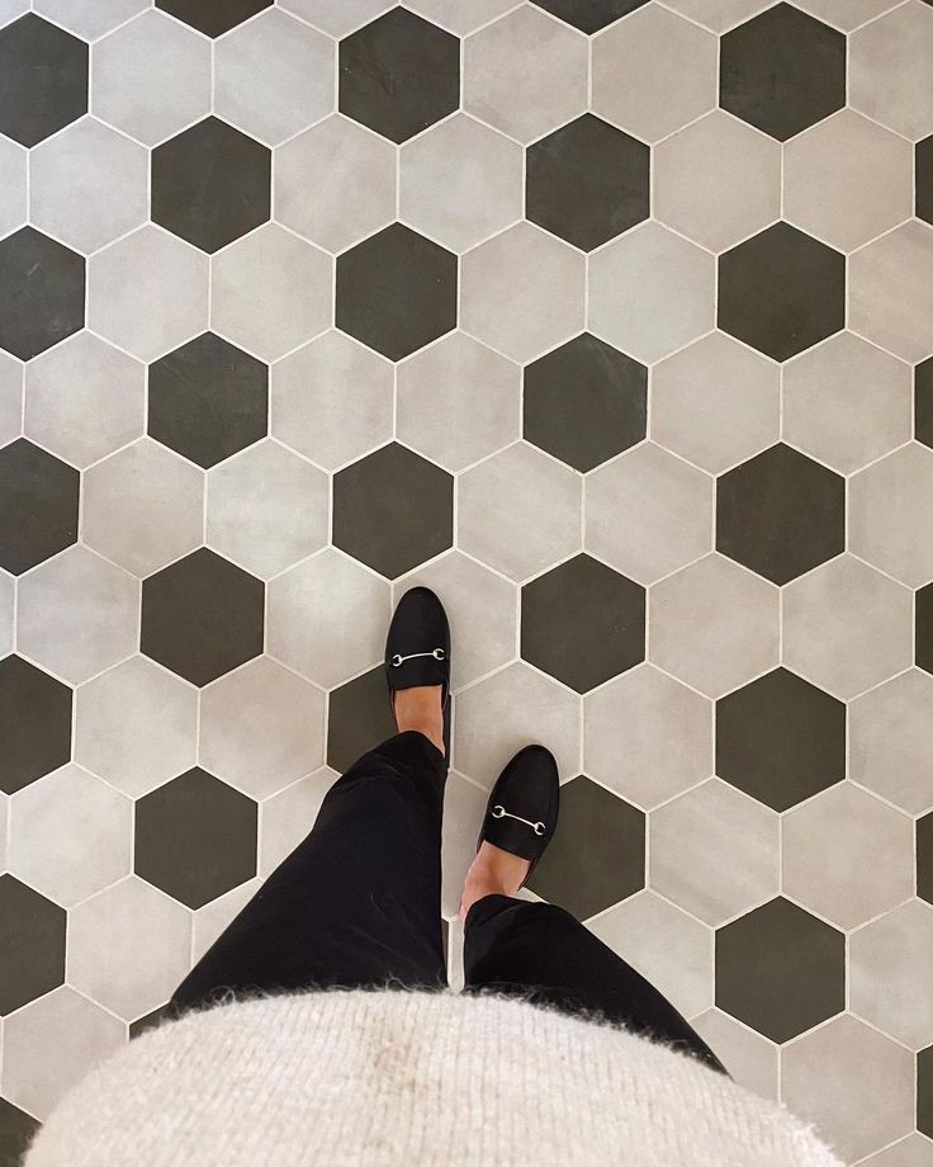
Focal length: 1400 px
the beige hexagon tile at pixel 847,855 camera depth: 1.95 m
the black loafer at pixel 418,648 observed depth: 1.95 m
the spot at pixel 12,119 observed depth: 2.04 m
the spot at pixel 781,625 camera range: 1.97 m
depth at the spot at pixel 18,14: 2.04 m
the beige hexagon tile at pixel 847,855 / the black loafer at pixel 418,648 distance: 0.67 m
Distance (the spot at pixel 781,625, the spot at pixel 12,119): 1.33 m
